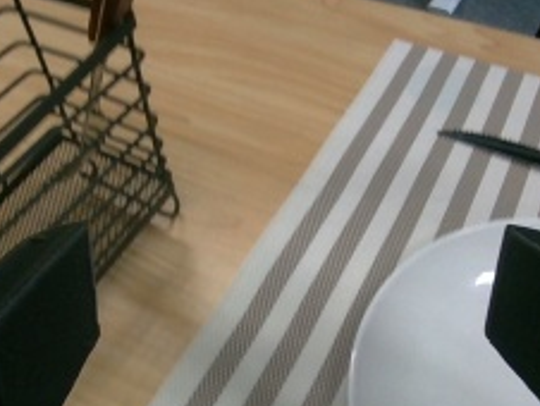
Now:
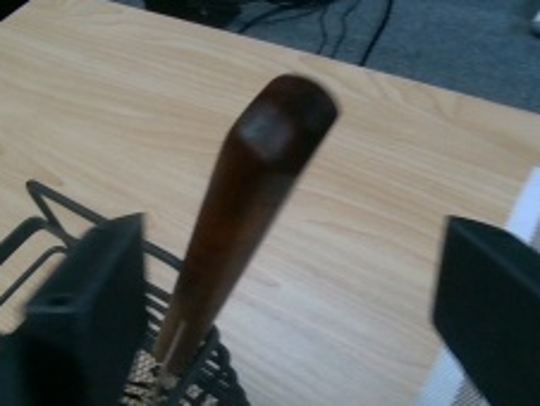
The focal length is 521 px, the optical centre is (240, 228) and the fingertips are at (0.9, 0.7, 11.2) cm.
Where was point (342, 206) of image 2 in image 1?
[245, 67]
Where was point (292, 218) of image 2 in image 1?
[204, 76]
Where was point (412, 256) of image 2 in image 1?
[297, 97]
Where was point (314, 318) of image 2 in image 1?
[218, 139]
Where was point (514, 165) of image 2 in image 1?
[379, 38]
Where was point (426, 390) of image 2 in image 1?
[314, 165]
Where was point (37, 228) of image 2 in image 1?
out of view
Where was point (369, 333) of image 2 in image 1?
[261, 146]
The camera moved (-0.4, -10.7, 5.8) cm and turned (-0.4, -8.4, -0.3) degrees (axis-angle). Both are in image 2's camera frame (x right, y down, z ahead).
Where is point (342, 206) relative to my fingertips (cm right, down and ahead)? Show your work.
In image 1: (245, 67)
Lens distortion: small
With the camera's turn undone = (245, 67) rotated by (0.4, 8.4, 0.3) degrees = (323, 61)
Parallax in y = 61 - 206 = -145 px
Pixels from centre = 61 - 228 = -167 px
Depth = (focal length * move down - pixels from centre * move ahead) / parallax = (521 * (-10.7) - (-167) * 5.8) / (-145) = (-5574.7 - (-968.6)) / (-145) = -4606.1 / (-145) = 31.8 cm
Right of the camera = (x - centre x) * depth / focal length = (342 - 240) * 31.8 / 521 = 6.2 cm
Down from the camera = (y - centre y) * depth / focal length = (206 - 228) * 31.8 / 521 = -1.3 cm
Offset = (right, down, depth) - fingertips = (6.2, -1.3, 31.8) - (0.9, 0.7, 11.2) = (5.3, -2.0, 20.6) cm
Between the fingers? no
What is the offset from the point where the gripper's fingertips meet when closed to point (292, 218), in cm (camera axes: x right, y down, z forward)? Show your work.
In image 1: (204, 76)
Lens distortion: small
With the camera's turn undone = (204, 76) rotated by (0.4, 8.4, 0.3) degrees = (281, 72)
Parallax in y = 72 - 218 = -146 px
Pixels from centre = 72 - 228 = -156 px
Depth = (focal length * move down - pixels from centre * move ahead) / parallax = (521 * (-10.7) - (-156) * 5.8) / (-146) = (-5574.7 - (-904.8)) / (-146) = -4669.9 / (-146) = 32.0 cm
Right of the camera = (x - centre x) * depth / focal length = (292 - 240) * 32.0 / 521 = 3.2 cm
Down from the camera = (y - centre y) * depth / focal length = (218 - 228) * 32.0 / 521 = -0.6 cm
Offset = (right, down, depth) - fingertips = (3.2, -0.6, 32.0) - (0.9, 0.7, 11.2) = (2.3, -1.3, 20.8) cm
Between the fingers? no
